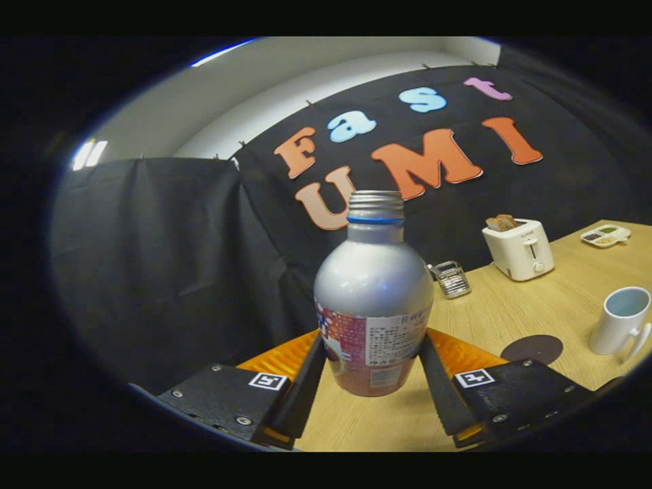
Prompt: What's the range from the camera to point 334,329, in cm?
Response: That's 10.5 centimetres.

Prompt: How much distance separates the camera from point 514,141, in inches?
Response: That's 20.0 inches.

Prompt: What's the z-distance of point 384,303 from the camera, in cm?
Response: It's 9.1 centimetres away.

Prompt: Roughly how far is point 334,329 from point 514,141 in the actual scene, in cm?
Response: Best guess: 92.4 centimetres.

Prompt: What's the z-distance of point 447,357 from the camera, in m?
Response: It's 0.087 metres away.

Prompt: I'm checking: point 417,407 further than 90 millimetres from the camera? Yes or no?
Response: Yes

